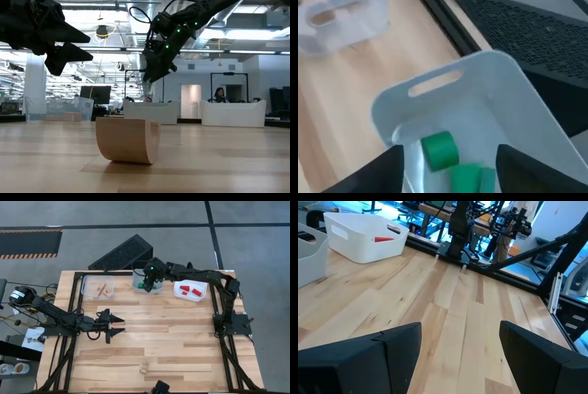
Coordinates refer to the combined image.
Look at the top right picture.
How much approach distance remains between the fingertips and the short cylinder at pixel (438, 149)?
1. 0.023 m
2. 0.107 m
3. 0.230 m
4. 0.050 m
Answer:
2.
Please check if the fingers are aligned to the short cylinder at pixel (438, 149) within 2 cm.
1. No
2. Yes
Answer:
1.
